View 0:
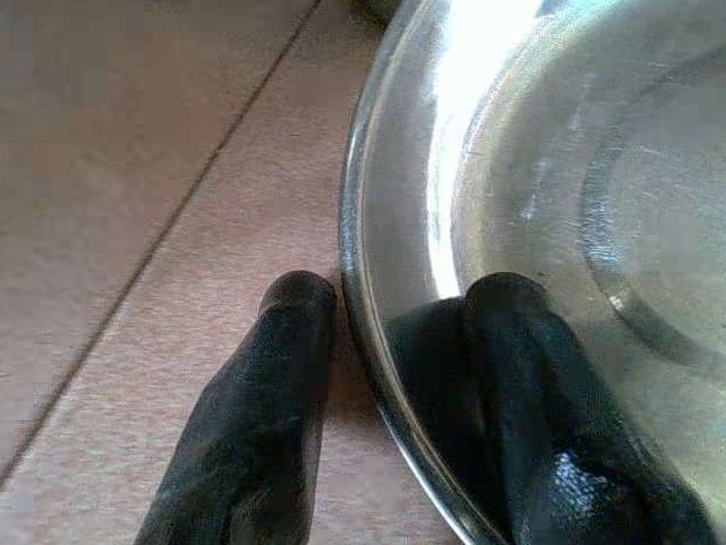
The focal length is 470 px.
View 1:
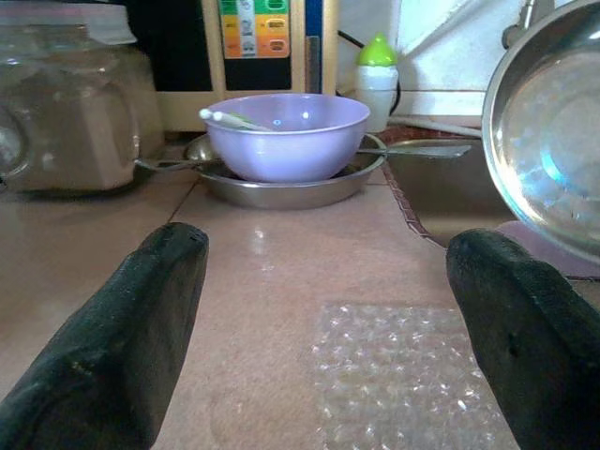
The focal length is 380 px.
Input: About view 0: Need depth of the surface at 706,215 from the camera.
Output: It's 105 millimetres away.
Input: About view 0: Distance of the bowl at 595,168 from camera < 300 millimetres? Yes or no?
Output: Yes.
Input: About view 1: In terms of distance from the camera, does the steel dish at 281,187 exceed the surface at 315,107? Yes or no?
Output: No.
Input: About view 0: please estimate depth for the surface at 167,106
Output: Around 160 millimetres.
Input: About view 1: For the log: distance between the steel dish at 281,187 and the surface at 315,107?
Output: 130 millimetres
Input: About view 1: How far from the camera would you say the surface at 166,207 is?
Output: I'd estimate 317 millimetres.
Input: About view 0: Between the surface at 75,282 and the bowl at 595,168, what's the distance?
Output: It comes to 134 millimetres.
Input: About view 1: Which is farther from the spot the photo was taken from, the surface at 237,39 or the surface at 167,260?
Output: It's the surface at 237,39.
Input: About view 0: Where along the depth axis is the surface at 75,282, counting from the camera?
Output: Approximately 118 millimetres.
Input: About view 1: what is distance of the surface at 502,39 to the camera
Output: Close to 515 millimetres.
